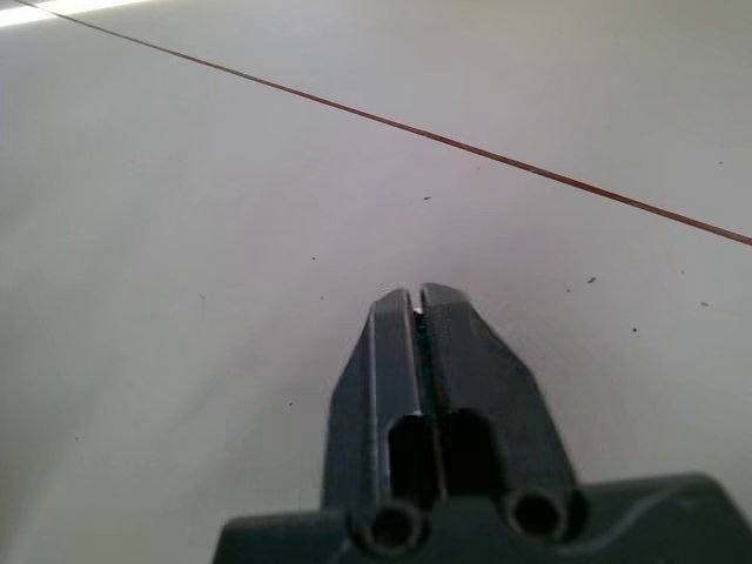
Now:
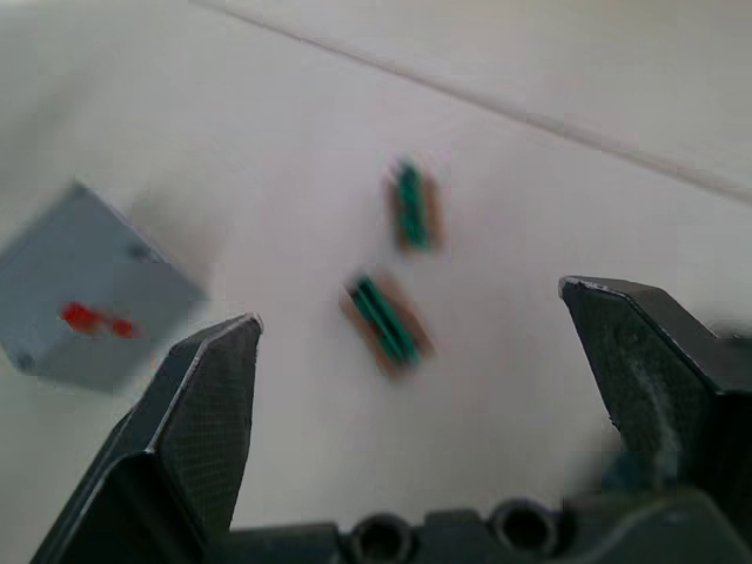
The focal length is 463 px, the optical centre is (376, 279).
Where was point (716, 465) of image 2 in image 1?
on the gripper
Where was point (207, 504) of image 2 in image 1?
on the gripper
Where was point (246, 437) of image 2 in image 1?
on the gripper
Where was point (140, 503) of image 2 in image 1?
on the gripper
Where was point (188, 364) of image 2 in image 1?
on the gripper
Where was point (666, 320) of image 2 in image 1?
on the gripper
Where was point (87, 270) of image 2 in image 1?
out of view
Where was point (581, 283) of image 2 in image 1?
on the gripper
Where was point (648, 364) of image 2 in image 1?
on the gripper
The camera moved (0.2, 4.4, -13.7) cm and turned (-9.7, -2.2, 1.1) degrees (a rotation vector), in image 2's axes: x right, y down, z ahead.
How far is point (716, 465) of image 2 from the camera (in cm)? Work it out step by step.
Match in image 1: it moves with the camera, so can't triangulate
Depth by eye ~ 6.0 cm
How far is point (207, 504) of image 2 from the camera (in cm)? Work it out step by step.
Match in image 1: it moves with the camera, so can't triangulate
Depth by eye ~ 6.8 cm
